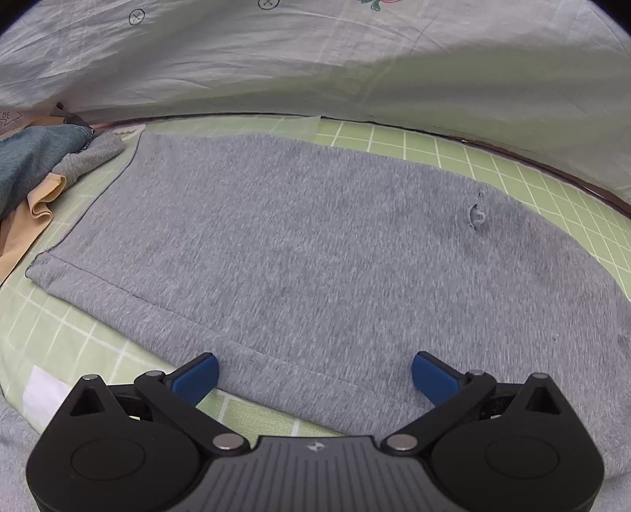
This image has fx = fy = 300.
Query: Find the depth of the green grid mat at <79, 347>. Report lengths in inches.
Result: 6.1 in
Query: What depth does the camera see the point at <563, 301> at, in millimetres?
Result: 174 mm
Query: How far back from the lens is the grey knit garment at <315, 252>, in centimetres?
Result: 19.9 cm
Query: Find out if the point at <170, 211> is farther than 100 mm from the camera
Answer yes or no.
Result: yes
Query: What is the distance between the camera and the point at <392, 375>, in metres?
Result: 0.148 m
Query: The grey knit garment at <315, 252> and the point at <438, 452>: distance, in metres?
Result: 0.160 m
